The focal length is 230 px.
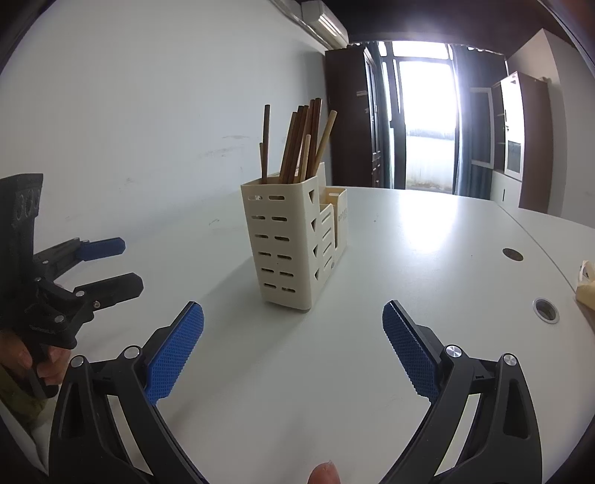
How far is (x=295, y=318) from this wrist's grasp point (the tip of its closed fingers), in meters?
0.153

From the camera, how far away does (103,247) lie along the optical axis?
0.171 m

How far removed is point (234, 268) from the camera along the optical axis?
397 mm

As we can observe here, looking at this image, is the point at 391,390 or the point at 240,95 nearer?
the point at 391,390

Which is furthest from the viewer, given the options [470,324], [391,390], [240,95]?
[240,95]

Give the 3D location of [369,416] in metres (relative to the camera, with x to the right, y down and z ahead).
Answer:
(0.062, 0.148, 0.149)

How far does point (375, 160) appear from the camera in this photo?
7.155 feet

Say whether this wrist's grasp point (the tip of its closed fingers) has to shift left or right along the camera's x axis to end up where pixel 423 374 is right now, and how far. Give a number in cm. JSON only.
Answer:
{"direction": "right", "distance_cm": 4.3}

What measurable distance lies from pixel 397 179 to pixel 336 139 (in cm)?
134.7

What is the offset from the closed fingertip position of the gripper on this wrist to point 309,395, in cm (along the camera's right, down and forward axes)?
(1.0, 10.3, 4.8)

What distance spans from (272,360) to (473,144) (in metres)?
3.217

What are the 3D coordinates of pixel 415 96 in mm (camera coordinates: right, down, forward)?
(1616, -2024, 2360)

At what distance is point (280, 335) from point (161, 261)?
0.351 m

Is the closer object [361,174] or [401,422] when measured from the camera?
[401,422]

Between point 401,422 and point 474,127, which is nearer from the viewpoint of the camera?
point 401,422

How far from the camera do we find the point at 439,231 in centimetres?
44.9

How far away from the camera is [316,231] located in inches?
10.25

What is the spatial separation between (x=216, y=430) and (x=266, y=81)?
156.1 cm

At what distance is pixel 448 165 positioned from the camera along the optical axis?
2.563 meters

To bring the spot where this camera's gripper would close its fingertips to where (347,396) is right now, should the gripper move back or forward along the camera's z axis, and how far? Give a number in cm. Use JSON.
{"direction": "forward", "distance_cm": 4.2}

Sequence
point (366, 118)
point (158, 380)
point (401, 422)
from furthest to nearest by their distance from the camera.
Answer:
point (366, 118) > point (401, 422) > point (158, 380)

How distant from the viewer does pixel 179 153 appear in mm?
786

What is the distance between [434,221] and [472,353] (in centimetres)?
40.4

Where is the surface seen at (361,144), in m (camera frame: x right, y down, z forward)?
(0.626, -0.981, 2.050)

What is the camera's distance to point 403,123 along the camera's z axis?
2.594 m

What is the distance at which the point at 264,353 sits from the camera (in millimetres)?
225

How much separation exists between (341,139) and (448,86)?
1908mm
